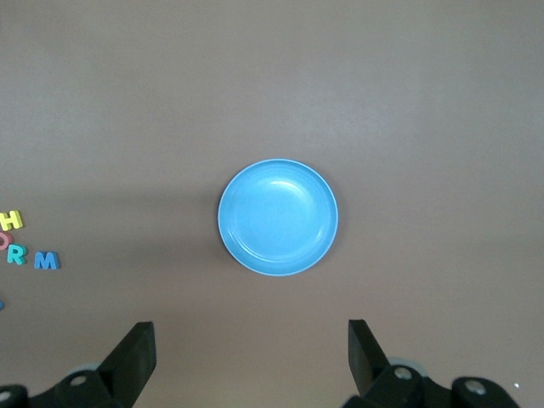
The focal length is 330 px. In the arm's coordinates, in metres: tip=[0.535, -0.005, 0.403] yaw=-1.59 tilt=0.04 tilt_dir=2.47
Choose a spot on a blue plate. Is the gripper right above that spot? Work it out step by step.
Blue plate: pixel (278, 217)
Going straight down, the gripper lands at: (271, 205)
Error right in the image ~ 0.011 m
Error up in the image ~ -0.022 m
Image right, in the arm's axes = (cos(yaw), sin(yaw)) = (cos(-1.59), sin(-1.59)) = (-0.019, -1.000)
Image up, in the arm's axes = (-sin(yaw), cos(yaw)) = (1.000, -0.019)
Move = error right * image right + error up * image up = 0.011 * (-0.019, -1.000) + (-0.022) * (1.000, -0.019) = (-0.022, -0.011) m
Target = tip + move = (0.535, -0.005) + (-0.022, -0.011) = (0.513, -0.016) m
Length of the move = sqrt((-0.022)**2 + (-0.011)**2) = 0.025 m
Lined up (within 0.02 m)? 0.025 >= 0.02, so no
